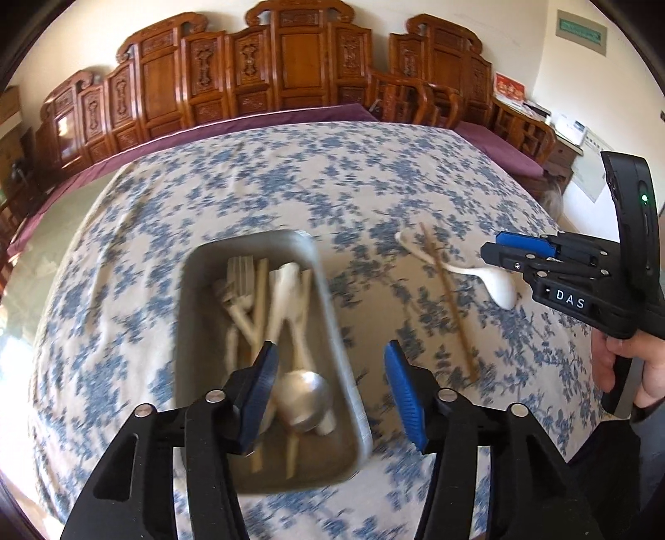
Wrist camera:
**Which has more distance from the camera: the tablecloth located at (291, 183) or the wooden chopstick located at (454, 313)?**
tablecloth

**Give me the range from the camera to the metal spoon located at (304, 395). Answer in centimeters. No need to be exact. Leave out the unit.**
16

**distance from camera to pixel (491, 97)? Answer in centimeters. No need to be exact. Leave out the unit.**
104

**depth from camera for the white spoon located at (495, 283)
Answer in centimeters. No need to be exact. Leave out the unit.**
25

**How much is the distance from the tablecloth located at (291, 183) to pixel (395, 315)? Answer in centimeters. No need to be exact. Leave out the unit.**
26

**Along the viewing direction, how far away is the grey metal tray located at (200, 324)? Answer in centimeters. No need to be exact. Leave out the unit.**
21

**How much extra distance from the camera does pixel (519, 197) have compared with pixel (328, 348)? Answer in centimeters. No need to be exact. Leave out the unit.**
20

